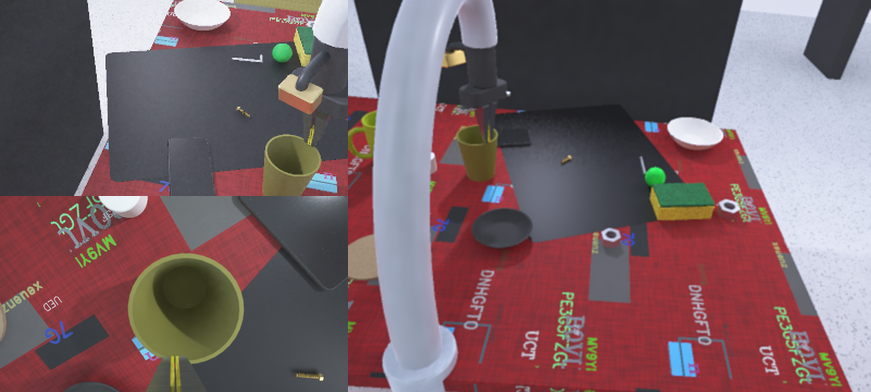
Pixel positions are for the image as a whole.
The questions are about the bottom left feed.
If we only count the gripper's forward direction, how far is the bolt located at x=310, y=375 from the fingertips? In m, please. Estimated 0.084 metres.
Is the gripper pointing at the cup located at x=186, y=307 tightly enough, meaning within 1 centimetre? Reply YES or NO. NO
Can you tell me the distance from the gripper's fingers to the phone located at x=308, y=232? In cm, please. It's 18.7 centimetres.
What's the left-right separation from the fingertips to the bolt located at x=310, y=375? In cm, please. I'd say 16.8 centimetres right.
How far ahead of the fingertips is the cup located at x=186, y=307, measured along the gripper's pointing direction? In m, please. Close to 0.091 metres.
